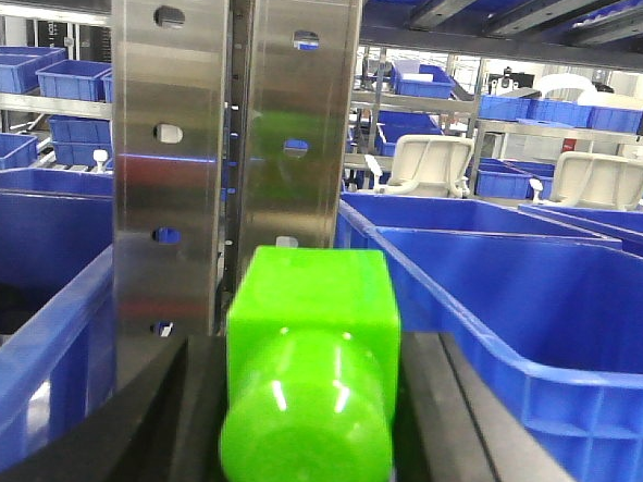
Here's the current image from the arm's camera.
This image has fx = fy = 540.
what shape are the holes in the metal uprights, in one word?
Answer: oval
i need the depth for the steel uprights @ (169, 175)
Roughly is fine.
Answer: 238 mm
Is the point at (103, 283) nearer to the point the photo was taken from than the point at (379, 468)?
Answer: No
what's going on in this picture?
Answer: a bright green object is held up close to the camera, with blue bins, metal uprights and shelves of more bins behind it.
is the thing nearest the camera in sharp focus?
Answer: no, it looks blurry compared with the background.
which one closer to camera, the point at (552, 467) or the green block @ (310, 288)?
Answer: The point at (552, 467)
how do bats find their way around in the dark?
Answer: many of them use echolocation, making calls and listening for the echoes.
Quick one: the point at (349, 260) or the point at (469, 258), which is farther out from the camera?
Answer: The point at (469, 258)
